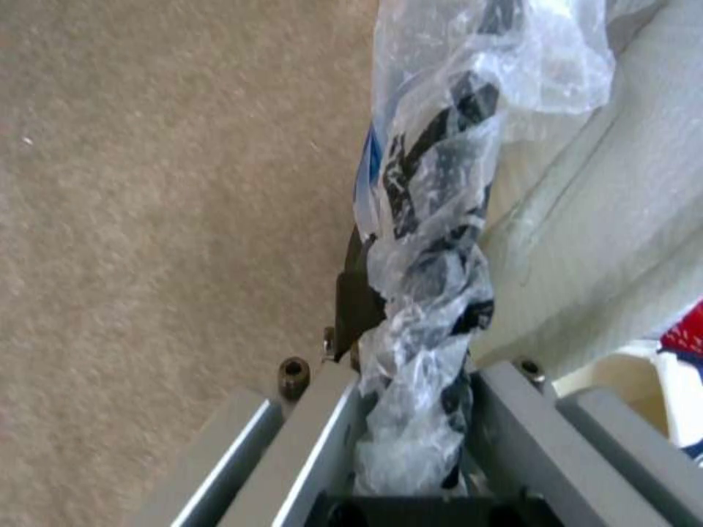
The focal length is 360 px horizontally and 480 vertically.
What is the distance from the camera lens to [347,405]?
3.52 inches

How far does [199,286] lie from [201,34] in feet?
0.647

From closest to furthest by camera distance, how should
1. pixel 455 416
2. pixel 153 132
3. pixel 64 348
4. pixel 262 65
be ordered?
pixel 455 416 → pixel 64 348 → pixel 153 132 → pixel 262 65

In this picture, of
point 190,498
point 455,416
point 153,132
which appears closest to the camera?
point 190,498

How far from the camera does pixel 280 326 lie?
0.988ft

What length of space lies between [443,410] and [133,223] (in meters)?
0.304

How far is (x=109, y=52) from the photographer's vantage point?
0.330m

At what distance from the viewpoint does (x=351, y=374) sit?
0.317 feet

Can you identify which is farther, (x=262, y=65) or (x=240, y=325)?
(x=262, y=65)

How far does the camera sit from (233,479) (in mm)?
77

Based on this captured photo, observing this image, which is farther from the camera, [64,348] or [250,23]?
[250,23]

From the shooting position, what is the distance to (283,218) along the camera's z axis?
1.061ft

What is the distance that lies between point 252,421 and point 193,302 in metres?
0.242

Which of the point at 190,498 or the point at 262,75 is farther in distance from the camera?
the point at 262,75

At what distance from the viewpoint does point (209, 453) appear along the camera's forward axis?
7.6 centimetres

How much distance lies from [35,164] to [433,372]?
1.199ft

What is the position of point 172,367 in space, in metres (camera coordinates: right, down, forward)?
(-0.145, 0.062, 0.289)

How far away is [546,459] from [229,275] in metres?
0.276

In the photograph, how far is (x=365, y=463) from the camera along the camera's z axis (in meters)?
0.091

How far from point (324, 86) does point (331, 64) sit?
0.022 meters

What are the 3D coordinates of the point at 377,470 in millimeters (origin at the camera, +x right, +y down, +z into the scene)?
(7, 38, 89)

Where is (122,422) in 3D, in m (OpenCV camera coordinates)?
(-0.178, 0.092, 0.276)

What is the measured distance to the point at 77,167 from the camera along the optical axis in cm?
30.3
